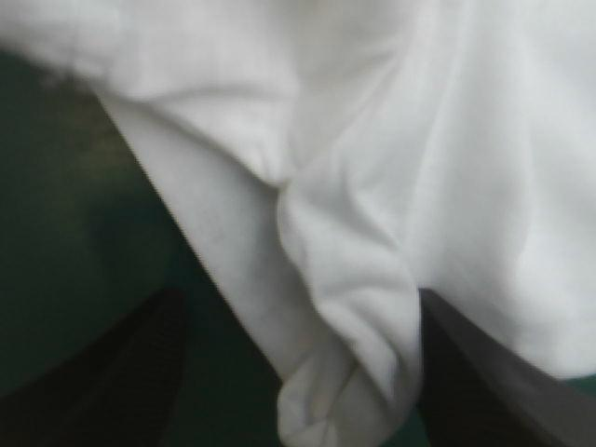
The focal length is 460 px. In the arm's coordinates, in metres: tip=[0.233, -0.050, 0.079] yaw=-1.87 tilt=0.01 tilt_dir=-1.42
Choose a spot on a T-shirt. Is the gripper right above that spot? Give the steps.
T-shirt: at (354, 308)
Going straight down, the gripper lands at: (300, 321)
Offset right in the image ≈ 0.012 m
Offset up in the image ≈ 0.012 m
Image right, in the arm's axes = (cos(yaw), sin(yaw)) = (cos(-1.87), sin(-1.87)) = (-0.295, -0.956)
Image up, in the arm's axes = (-sin(yaw), cos(yaw)) = (0.956, -0.295)
Move = offset right × image right + offset up × image up = 0.012 × (-0.295, -0.956) + 0.012 × (0.956, -0.295) = (0.008, -0.015) m
New position = tip + move = (0.233, -0.050) + (0.008, -0.015) = (0.241, -0.065) m
Distance to move = √(0.008² + (-0.015)²) = 0.017 m
Lined up (within 0.02 m)? 0.017 < 0.02, so yes
